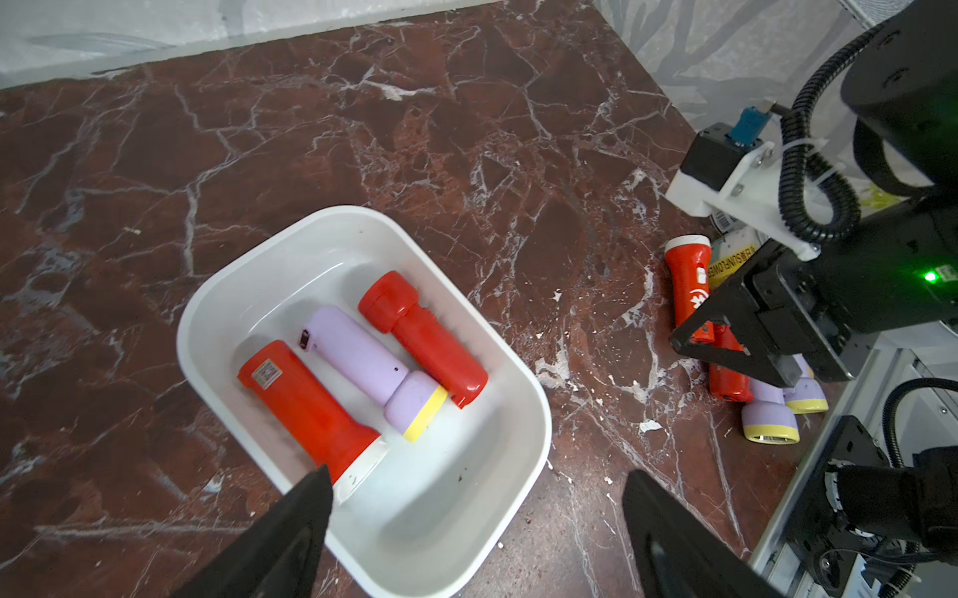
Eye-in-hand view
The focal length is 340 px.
State the up/down offset of the shallow white plastic tray seen at (414, 532) from the gripper's pointing line in the end effector's frame. down: 18.1 cm
How far is the shallow white plastic tray seen at (414, 532) from where the picture was taken? about 25.9 cm
Compute the lateral displacement of the shallow white plastic tray seen at (414, 532) from the center of the fingertips. left: 4.8 cm
How far do the arm's fingertips sit from the lavender flashlight seen at (407, 393)? about 16.7 cm
if the hand moves 20 cm straight ahead, does it still fall short of the code sticker seen at (267, 372)
Yes or no? no
From the tips of the fingers, how far forward along the approach axis is the stubby red flashlight seen at (390, 308)? about 17.6 cm
Is the code sticker seen at (267, 372) right of the gripper or left of it? left
is the gripper right of the stubby red flashlight seen at (390, 308)
Yes or no? yes
